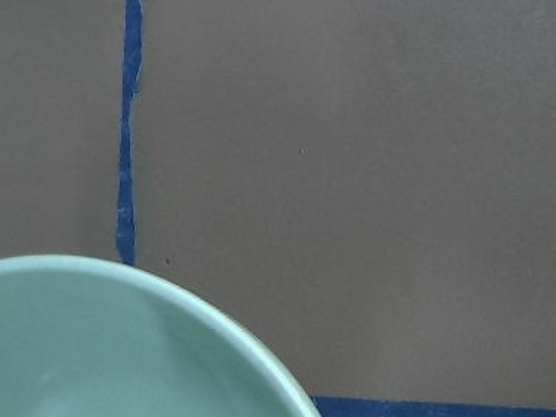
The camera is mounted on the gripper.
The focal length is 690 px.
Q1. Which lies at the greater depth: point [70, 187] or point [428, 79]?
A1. I think point [70, 187].

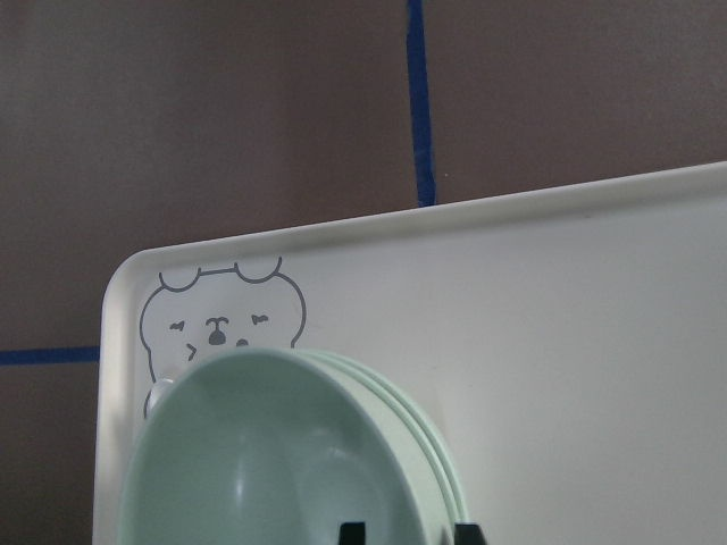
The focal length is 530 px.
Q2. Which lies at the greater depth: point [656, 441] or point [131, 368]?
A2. I think point [131, 368].

